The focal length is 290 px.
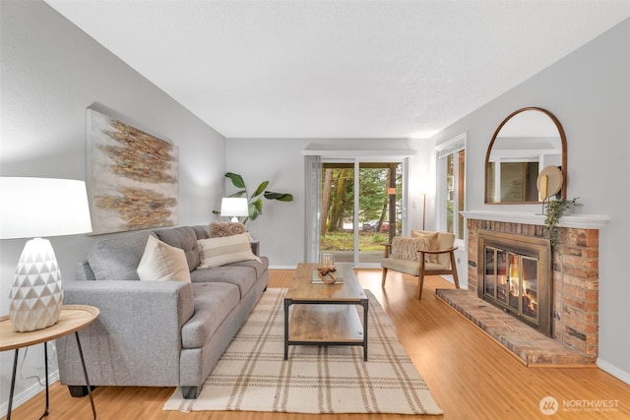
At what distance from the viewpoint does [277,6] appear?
1.81 metres

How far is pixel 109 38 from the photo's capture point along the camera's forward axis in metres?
2.17

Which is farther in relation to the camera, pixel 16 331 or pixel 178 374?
pixel 178 374

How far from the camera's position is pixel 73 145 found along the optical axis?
6.62ft

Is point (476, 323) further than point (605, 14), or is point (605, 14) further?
point (476, 323)

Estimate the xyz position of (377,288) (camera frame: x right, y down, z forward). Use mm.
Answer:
(862, 1087, 4008)

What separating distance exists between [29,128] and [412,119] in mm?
3973

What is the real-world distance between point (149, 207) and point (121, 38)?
144cm

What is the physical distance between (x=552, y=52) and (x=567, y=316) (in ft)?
6.90

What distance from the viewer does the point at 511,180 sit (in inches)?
117

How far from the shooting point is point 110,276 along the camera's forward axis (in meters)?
1.95

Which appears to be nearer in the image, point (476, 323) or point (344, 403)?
point (344, 403)

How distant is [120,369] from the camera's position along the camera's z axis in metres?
1.69

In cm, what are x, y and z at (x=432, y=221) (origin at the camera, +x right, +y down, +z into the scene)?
(205, 21, 505)

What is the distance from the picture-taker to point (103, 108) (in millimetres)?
2301

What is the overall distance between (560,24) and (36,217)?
3249 mm

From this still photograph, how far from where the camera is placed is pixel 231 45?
2.23 m

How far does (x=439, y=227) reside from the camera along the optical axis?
486cm

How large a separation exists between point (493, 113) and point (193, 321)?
3689 millimetres

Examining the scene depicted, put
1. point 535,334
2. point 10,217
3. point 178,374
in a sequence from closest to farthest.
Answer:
point 10,217 < point 178,374 < point 535,334

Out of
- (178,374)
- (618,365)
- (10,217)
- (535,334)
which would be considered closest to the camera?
(10,217)

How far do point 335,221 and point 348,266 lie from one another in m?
2.26

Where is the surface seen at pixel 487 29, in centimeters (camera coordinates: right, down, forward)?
(120, -125, 201)
